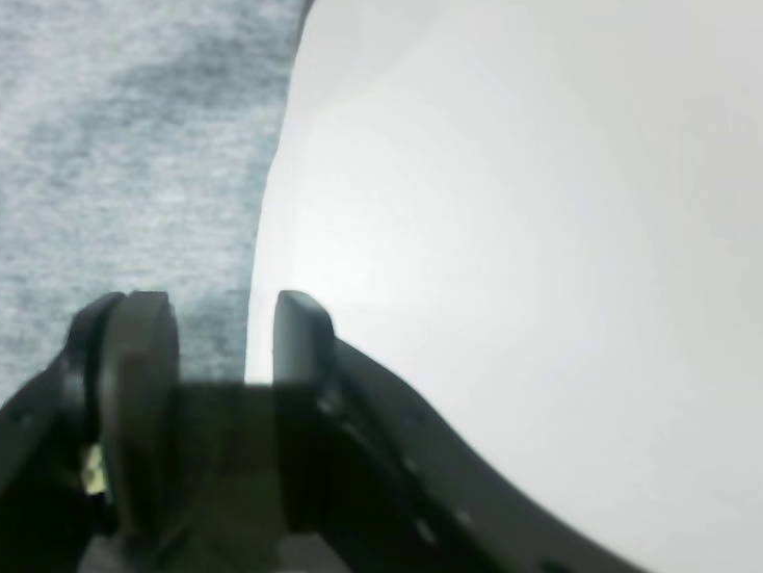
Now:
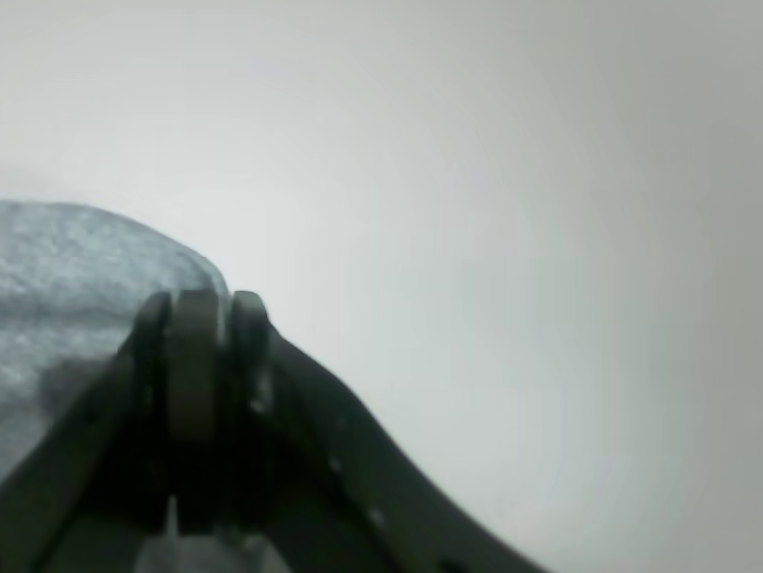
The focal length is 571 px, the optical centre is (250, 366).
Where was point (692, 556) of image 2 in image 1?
out of view
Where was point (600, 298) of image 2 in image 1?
out of view
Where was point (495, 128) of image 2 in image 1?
out of view
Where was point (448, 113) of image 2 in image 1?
out of view
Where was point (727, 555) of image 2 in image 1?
out of view
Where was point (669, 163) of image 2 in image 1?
out of view
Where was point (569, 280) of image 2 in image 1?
out of view
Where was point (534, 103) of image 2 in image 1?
out of view
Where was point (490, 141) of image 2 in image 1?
out of view
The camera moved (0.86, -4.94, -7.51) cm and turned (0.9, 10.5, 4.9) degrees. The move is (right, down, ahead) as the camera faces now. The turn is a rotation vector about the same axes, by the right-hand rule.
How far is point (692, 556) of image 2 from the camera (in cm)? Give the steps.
Same point in image 1: out of view, so can't triangulate
Estimated depth ≈ 20.8 cm
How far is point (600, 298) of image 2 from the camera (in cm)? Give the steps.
Same point in image 1: out of view, so can't triangulate
Estimated depth ≈ 19.8 cm
